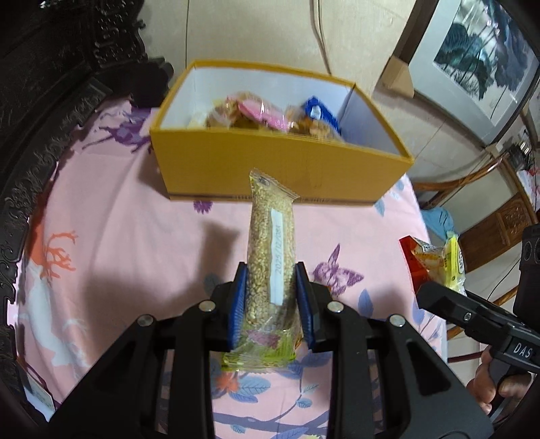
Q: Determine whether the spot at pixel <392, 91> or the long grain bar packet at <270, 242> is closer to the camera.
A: long grain bar packet at <270, 242>
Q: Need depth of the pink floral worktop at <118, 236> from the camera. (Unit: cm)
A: 22.2
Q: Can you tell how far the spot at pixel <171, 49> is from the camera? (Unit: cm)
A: 31.8
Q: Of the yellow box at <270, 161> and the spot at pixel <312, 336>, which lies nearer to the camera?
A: spot at pixel <312, 336>
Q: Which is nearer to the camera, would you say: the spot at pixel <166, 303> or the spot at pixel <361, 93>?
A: spot at pixel <166, 303>
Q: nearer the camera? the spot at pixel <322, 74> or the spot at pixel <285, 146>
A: spot at pixel <285, 146>
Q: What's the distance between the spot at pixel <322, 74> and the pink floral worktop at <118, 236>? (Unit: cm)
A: 43.5
